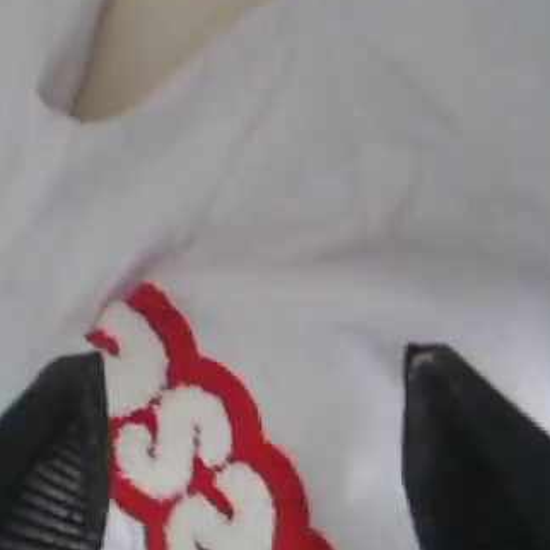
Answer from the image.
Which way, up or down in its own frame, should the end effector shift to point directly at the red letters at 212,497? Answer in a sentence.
In the gripper frame, pointing straight at the red letters at 212,497 requires the gripper to move down.
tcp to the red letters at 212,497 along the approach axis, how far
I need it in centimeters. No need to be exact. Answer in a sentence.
The approach-axis offset between the TCP and the red letters at 212,497 is 13 cm.
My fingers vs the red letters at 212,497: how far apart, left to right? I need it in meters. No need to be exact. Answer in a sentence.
Measured left/right from the fingertips, the red letters at 212,497 sits 0.01 m to the left.
